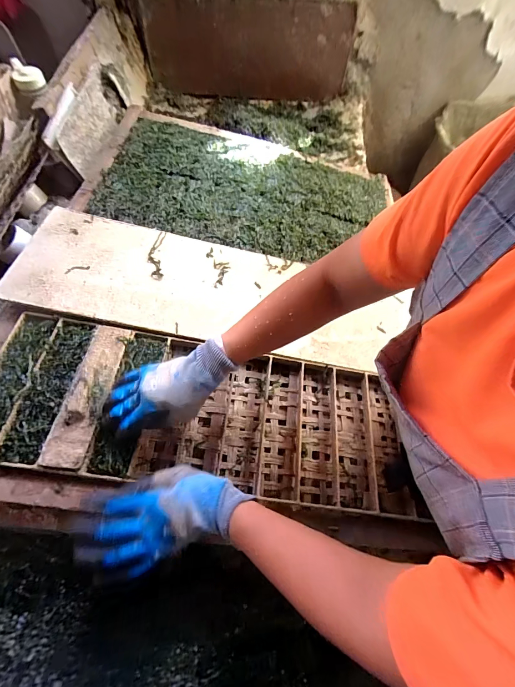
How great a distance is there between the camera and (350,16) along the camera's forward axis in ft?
3.70

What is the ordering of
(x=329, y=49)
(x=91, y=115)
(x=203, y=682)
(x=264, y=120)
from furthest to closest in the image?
(x=329, y=49)
(x=264, y=120)
(x=91, y=115)
(x=203, y=682)

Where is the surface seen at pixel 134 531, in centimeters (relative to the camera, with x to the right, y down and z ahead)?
(-13.9, 21.2, 34.9)

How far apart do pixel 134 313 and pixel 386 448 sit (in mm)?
490

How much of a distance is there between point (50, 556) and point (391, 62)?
184.4cm

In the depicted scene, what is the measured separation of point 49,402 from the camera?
1.472 ft

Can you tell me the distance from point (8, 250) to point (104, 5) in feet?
3.42

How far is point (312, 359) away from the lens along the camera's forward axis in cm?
56.0

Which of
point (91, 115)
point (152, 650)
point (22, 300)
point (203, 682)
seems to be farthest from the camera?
point (91, 115)

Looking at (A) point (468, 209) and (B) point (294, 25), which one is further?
(B) point (294, 25)

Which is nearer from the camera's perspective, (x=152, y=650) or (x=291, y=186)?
(x=152, y=650)

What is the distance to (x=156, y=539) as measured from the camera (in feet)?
1.16

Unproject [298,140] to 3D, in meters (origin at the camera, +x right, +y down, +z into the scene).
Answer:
(0.149, -0.745, 1.132)

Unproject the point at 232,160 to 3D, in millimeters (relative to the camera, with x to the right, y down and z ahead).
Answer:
(-66, -491, 826)

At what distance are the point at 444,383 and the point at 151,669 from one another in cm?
52.4

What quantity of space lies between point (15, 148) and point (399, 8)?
4.485ft

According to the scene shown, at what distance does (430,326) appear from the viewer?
0.27 m

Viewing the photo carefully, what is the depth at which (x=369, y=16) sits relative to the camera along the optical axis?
44.31 inches

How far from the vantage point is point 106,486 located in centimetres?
41.8

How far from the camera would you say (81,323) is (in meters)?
0.52

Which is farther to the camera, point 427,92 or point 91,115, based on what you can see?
point 427,92

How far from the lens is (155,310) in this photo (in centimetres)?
55.0

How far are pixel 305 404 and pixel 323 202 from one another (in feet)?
1.83
